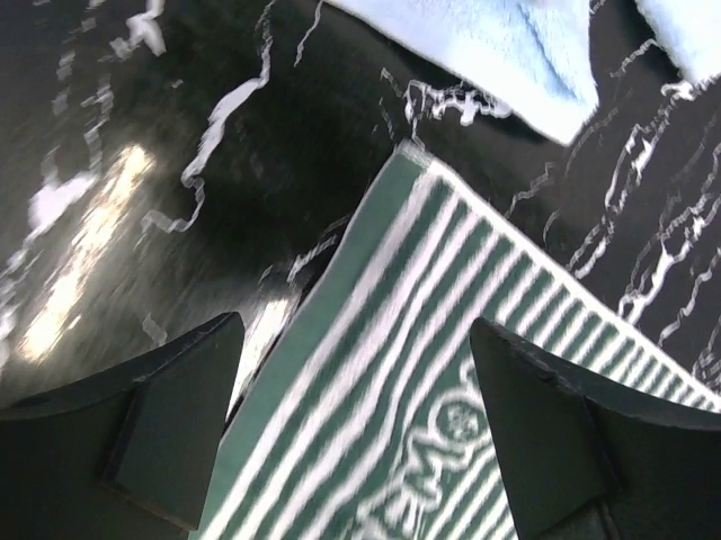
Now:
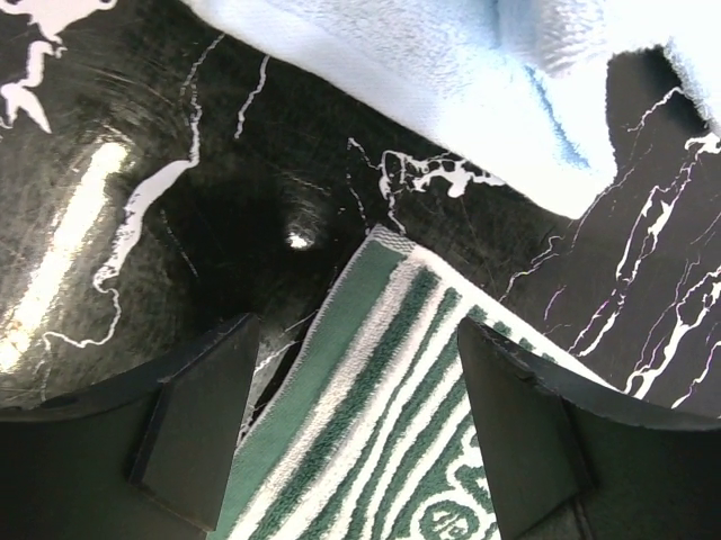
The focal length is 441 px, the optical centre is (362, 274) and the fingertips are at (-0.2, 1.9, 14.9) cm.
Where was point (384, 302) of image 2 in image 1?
[408, 207]
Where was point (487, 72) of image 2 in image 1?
[490, 12]
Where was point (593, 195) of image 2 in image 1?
[579, 122]
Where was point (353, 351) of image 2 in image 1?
[382, 247]
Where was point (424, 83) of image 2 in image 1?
[441, 22]
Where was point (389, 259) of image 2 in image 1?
[412, 171]
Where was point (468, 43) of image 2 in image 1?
out of view
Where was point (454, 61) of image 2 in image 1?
[464, 2]
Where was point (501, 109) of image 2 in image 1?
[502, 45]
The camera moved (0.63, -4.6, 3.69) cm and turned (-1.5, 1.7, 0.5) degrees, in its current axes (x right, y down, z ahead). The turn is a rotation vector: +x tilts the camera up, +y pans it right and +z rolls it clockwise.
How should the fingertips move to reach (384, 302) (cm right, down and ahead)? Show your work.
Match in image 1: (408, 207)
Lens distortion: small
With the camera's turn undone = (408, 207) rotated by (1.5, -1.7, -0.5) degrees = (394, 195)
Disparity in y = 195 - 302 = -107 px
Pixels from centre = 195 - 274 = -79 px
Depth = (focal length * move down - pixels from centre * move ahead) / disparity = (441 * (-4.6) - (-79) * 3.69) / (-107) = (-2028.6 - (-291.51)) / (-107) = -1737.09 / (-107) = 16.2 cm
Right of the camera = (x - centre x) * depth / focal length = (384 - 362) * 16.2 / 441 = 0.8 cm
Down from the camera = (y - centre y) * depth / focal length = (302 - 274) * 16.2 / 441 = 1.0 cm
Offset = (right, down, depth) - fingertips = (0.8, 1.0, 16.2) - (-0.2, 1.9, 14.9) = (1.0, -0.9, 1.3) cm
Between the fingers? no
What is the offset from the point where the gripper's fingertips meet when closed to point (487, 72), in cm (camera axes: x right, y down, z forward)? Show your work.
Match in image 1: (490, 12)
Lens distortion: small
With the camera's turn undone = (490, 12) rotated by (1.5, -1.7, -0.5) degrees = (476, -3)
Disparity in y = -3 - 72 = -75 px
Pixels from centre = -3 - 274 = -277 px
Depth = (focal length * move down - pixels from centre * move ahead) / disparity = (441 * (-4.6) - (-277) * 3.69) / (-75) = (-2028.6 - (-1022.13)) / (-75) = -1006.47 / (-75) = 13.4 cm
Right of the camera = (x - centre x) * depth / focal length = (487 - 362) * 13.4 / 441 = 3.8 cm
Down from the camera = (y - centre y) * depth / focal length = (72 - 274) * 13.4 / 441 = -6.1 cm
Offset = (right, down, depth) - fingertips = (3.8, -6.1, 13.4) - (-0.2, 1.9, 14.9) = (4.0, -8.0, -1.5) cm
Between the fingers? no
